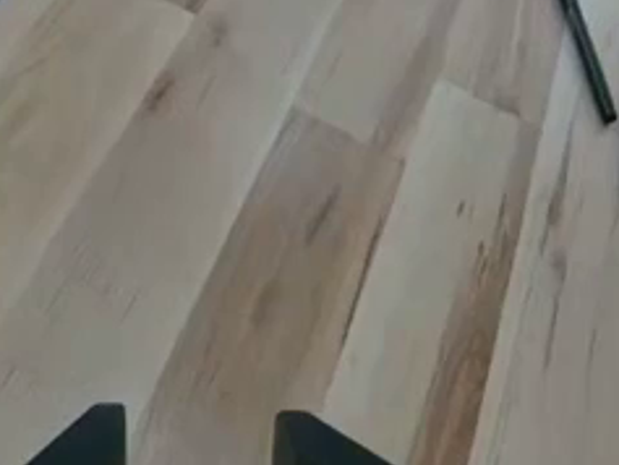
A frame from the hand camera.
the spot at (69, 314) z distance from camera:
21.9 cm
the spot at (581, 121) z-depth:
35.2 cm
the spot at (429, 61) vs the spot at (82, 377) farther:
the spot at (429, 61)
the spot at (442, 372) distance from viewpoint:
25.8 cm
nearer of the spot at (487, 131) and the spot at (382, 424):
the spot at (382, 424)
